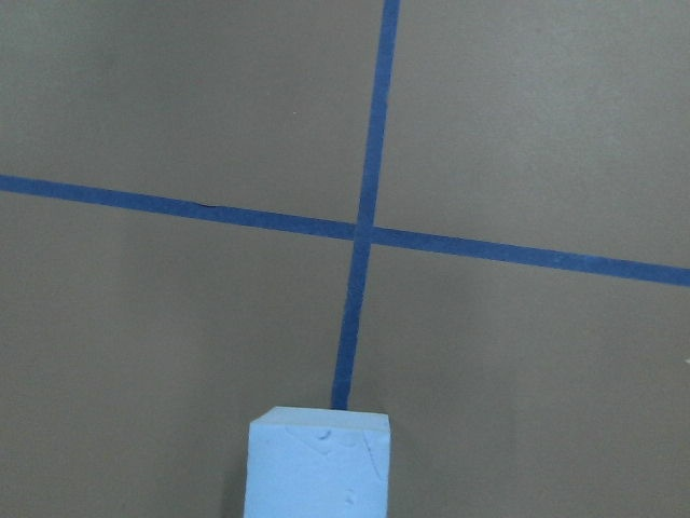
does the spot at pixel (340, 472) exceed 50 centimetres in distance from the camera
True or false?
false
does the spot at pixel (185, 331) exceed 20 centimetres in distance from the camera
True or false?
true
does the spot at pixel (302, 92) exceed 21 centimetres in distance from the camera
True or false?
true
does the spot at pixel (319, 378) exceed 40 centimetres in distance from the camera
True or false?
false
does the spot at pixel (159, 316) exceed 10 centimetres in distance from the camera
True or false?
true
does the spot at pixel (308, 294) exceed 46 centimetres in distance from the camera
True or false?
false
Report the depth value at the spot at pixel (376, 73). In centimetres, please. Digits only.
29.1
What's the length of the vector from the spot at pixel (185, 331) to the spot at pixel (159, 316), in centimetres? Digits only.
1.8
